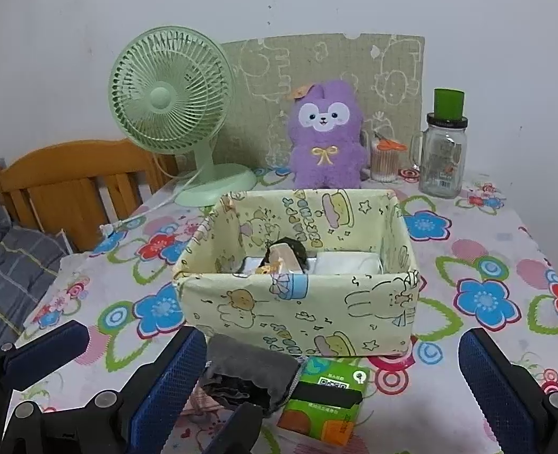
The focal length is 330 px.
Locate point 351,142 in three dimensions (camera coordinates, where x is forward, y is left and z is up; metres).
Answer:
(0.549, -0.124, 0.149)

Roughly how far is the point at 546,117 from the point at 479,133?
0.170 metres

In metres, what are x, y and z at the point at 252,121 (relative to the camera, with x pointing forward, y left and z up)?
(0.682, 0.062, 0.226)

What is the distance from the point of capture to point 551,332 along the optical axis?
0.241m

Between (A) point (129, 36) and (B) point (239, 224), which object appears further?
(A) point (129, 36)

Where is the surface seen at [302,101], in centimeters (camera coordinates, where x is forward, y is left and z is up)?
(57.7, -3.8, 23.2)

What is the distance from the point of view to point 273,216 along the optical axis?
376 mm

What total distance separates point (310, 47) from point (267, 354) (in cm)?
56.2

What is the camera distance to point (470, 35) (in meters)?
0.474

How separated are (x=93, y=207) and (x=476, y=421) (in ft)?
3.330

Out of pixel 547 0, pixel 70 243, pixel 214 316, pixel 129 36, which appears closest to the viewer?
pixel 214 316

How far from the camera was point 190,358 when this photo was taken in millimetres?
101

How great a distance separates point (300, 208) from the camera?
1.203ft

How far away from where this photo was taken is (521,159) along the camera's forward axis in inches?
22.08

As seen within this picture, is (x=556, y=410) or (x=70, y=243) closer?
(x=556, y=410)

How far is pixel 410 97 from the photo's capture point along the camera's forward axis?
57.5 cm

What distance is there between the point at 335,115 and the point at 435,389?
0.467m

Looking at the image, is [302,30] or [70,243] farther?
[70,243]

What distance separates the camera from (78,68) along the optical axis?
0.692 metres

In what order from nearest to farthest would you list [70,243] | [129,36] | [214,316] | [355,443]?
[355,443], [214,316], [129,36], [70,243]

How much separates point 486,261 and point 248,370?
324 mm

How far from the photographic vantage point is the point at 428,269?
364 millimetres

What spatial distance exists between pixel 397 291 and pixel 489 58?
0.563 m
